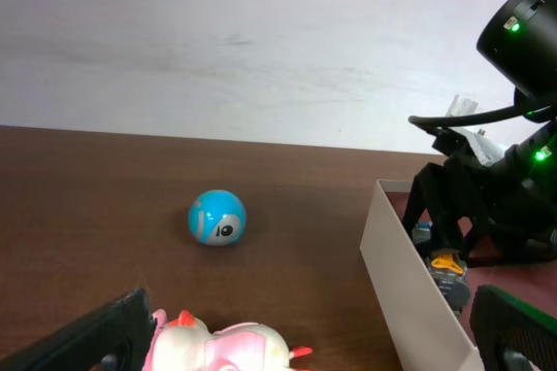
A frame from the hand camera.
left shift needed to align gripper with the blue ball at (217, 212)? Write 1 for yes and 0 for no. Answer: 1
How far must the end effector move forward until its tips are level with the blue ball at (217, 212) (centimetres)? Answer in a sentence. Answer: In the pointing direction, the distance still to close between the jaws and the blue ball at (217, 212) is 21.6cm.
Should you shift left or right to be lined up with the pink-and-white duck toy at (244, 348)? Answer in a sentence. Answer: To reach the pink-and-white duck toy at (244, 348), the hand has to go left.
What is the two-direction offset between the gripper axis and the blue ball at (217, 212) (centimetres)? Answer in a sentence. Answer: Aligning the claw with the blue ball at (217, 212) in gripper coordinates takes 9.8cm to the left and 9.8cm down.
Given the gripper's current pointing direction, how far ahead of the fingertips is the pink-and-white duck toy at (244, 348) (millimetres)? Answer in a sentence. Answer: Looking down the gripper's axis, the fingertips are behind the pink-and-white duck toy at (244, 348) by 73mm.
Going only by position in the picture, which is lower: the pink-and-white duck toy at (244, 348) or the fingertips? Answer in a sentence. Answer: In the picture, the pink-and-white duck toy at (244, 348) appears lower than the fingertips.
